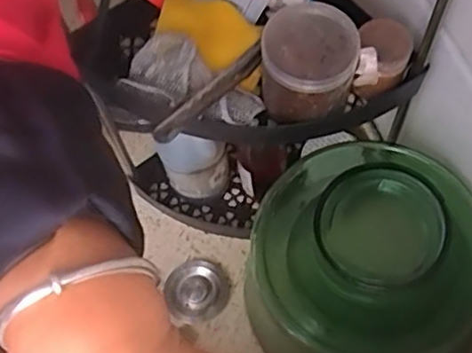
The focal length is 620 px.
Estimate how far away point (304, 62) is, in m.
0.512
